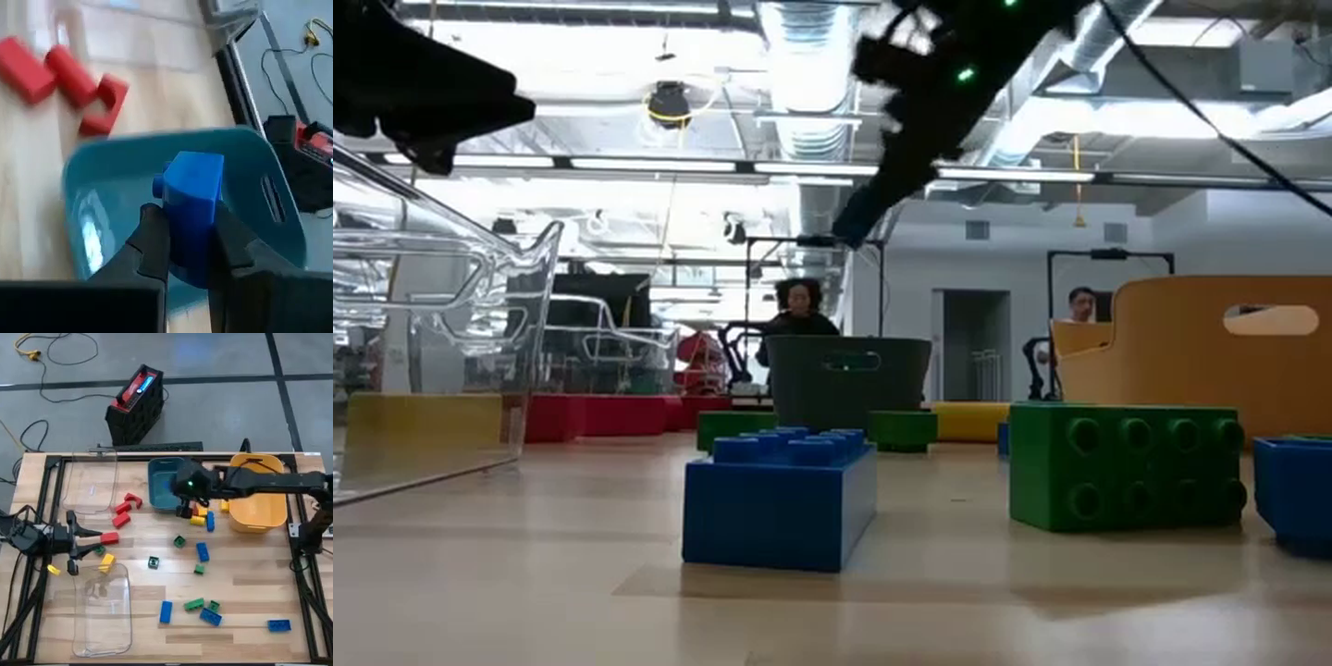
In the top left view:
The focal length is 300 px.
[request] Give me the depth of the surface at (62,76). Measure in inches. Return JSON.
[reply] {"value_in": 11.7}
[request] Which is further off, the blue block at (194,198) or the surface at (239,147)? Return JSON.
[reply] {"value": "surface at (239,147)"}
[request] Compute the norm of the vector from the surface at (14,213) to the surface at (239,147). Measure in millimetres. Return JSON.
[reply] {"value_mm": 224}
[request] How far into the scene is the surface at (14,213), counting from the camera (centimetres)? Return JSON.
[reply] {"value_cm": 25.4}
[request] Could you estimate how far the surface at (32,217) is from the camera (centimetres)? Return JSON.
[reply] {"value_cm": 26.0}
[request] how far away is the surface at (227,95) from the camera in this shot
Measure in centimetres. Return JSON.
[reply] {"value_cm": 41.8}
